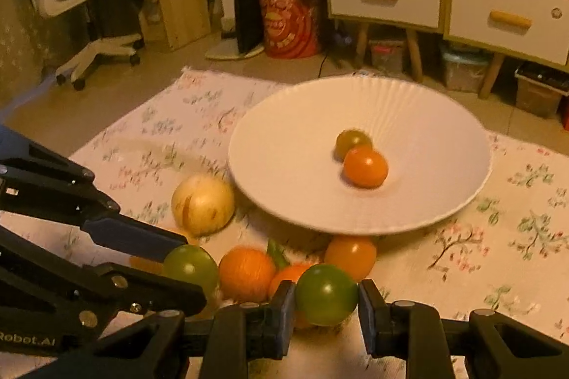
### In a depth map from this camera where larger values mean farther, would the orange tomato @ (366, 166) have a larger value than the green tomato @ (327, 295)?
Yes

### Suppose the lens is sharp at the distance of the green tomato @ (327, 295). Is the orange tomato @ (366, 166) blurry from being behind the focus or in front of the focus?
Behind the focus

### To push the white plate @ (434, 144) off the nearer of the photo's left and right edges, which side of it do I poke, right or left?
Left

